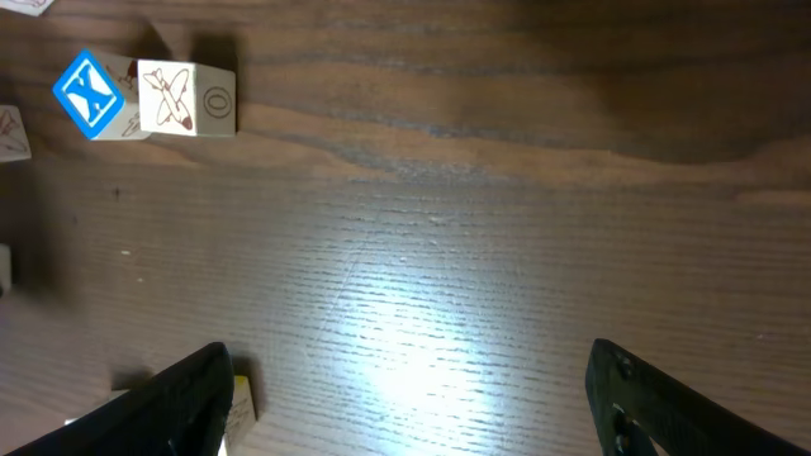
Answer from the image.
claw alignment to the cream picture block located at 186,96 (centimeters): left 9.1, up 4.9
jaw alignment to the blue-faced cube located at 96,84 (centimeters): left 13.6, up 5.4
the blue-faced cube located at 96,84 forward distance from tips along the approach axis (centimeters): 11.8
